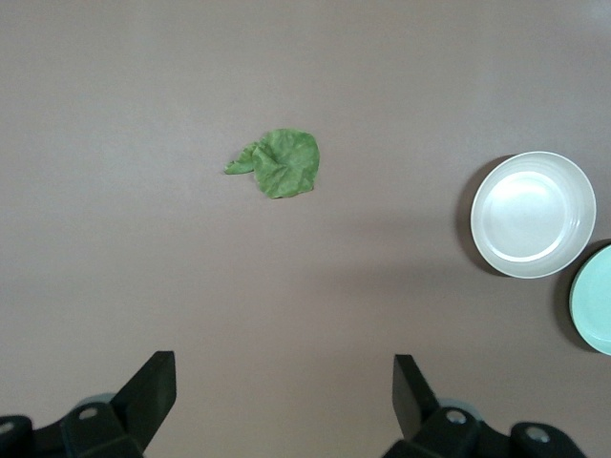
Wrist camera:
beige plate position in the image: (534, 215)
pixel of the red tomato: Can't see any red tomato.
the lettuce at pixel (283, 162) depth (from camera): 22.0 inches.
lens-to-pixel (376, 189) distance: 22.9 inches.
